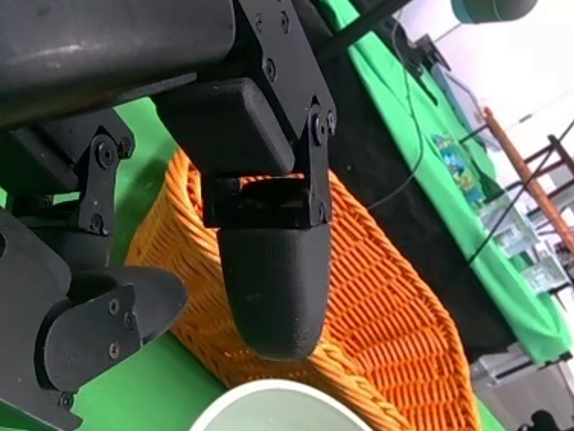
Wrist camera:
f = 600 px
Input: Range to pixel (364, 89)? Use centimetres.
Output: ~84.9cm.
Input: Could you check which is nearer to the camera, pixel (451, 52) or pixel (436, 238)?
Output: Pixel (436, 238).
Input: Pixel (335, 396) or pixel (414, 398): which one is nearer the camera?
Output: Pixel (335, 396).
Input: Estimate the real-world distance between pixel (329, 401) and pixel (326, 379). Use centimetres.
Output: ~2.3cm.
Input: Determine the distance from pixel (451, 52) to pixel (335, 396). Use centimetres.
Output: ~176.8cm.
